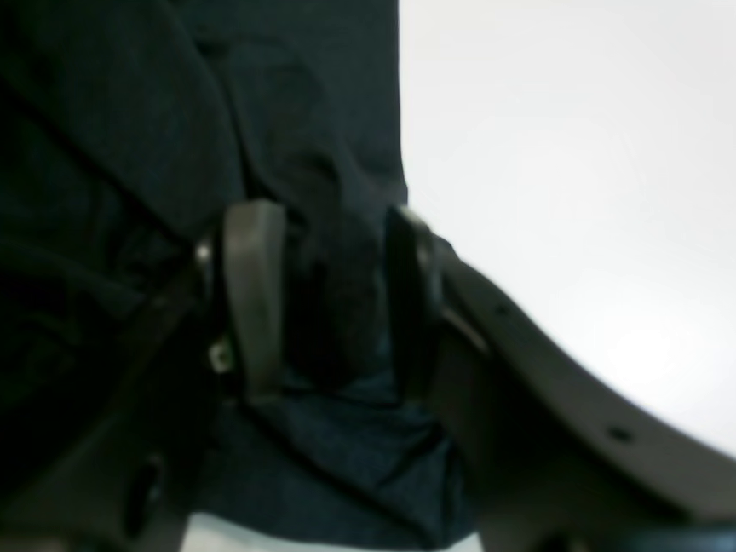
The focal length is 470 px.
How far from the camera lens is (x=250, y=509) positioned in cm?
14.5

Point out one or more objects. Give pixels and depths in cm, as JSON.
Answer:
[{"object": "shirt", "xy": [42, 138], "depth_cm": 14.9}]

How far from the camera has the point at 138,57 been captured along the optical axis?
153mm

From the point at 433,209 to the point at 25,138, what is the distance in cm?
15.0

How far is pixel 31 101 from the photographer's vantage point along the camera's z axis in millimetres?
147

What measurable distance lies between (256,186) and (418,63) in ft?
0.309

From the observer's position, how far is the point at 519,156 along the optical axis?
0.657 ft

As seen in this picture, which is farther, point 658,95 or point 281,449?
point 658,95

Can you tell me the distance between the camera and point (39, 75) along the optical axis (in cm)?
14.8

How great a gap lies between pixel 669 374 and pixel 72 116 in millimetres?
245

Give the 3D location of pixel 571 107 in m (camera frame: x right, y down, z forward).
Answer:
(0.086, -0.072, 0.206)

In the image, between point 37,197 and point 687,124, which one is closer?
point 37,197

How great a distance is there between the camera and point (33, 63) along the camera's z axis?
14.8 centimetres

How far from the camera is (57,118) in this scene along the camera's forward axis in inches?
5.80

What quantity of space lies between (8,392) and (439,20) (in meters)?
0.215

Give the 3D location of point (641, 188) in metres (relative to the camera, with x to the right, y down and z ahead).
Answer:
(0.115, -0.037, 0.206)

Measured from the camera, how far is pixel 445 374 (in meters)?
0.089
